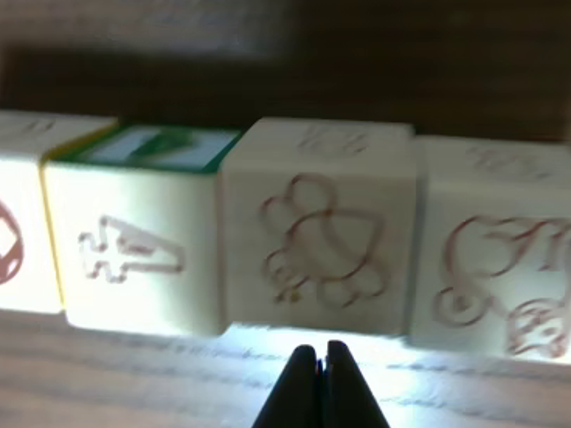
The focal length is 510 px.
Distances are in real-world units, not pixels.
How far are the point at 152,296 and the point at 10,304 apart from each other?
0.03 metres

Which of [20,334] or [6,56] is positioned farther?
[20,334]

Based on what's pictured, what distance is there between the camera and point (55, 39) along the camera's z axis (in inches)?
4.03

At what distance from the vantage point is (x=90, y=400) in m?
0.14

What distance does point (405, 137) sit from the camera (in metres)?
0.09

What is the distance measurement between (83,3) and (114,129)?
0.081ft

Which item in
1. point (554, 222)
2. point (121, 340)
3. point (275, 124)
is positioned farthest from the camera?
point (121, 340)

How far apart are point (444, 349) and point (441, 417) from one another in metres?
0.05

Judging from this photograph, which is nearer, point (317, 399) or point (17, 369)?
point (317, 399)

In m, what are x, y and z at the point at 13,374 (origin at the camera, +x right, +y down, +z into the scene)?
(-0.073, 0.043, 0.140)

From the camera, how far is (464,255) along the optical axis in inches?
2.91

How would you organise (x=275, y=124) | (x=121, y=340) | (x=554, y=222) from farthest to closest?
(x=121, y=340)
(x=275, y=124)
(x=554, y=222)

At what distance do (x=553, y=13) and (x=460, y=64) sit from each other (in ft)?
0.06

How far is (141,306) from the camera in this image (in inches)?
3.42

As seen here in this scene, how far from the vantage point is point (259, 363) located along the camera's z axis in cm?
12.6

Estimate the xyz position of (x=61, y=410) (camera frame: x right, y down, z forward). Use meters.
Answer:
(-0.061, 0.054, 0.142)

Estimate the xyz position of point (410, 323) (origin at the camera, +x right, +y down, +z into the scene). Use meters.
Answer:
(0.020, 0.017, 0.080)

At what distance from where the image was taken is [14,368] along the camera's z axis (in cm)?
13.9

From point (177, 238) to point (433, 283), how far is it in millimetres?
41

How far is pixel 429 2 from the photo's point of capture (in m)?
0.09

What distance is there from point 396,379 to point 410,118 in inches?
2.51

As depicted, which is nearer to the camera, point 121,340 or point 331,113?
point 331,113

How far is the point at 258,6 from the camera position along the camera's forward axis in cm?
9.4
